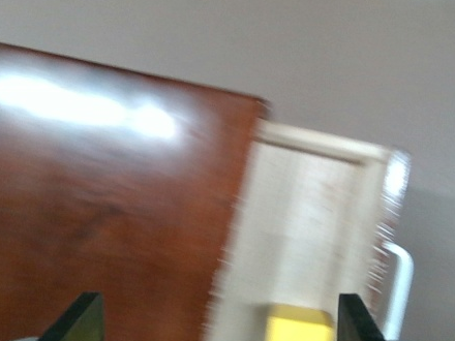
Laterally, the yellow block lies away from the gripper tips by 58 mm to the right.
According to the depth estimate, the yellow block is 347 mm from the camera.
